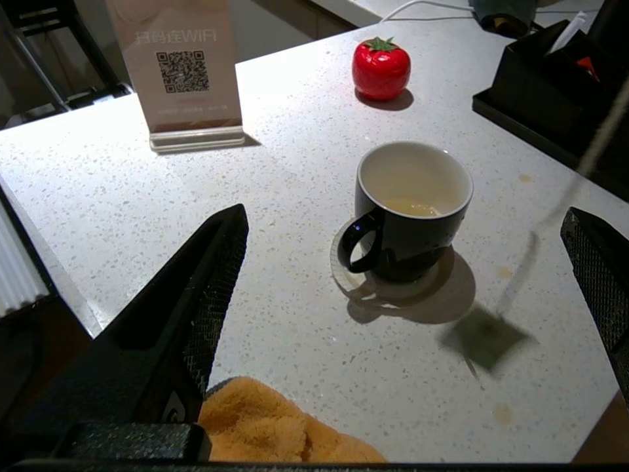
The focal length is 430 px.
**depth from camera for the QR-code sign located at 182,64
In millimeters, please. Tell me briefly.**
Along the camera's viewing axis, the QR-code sign located at 182,64 is 427 millimeters out.

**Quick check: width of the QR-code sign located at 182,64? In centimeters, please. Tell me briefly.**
To fit around the QR-code sign located at 182,64, the fingers should spread 4.4 centimeters.

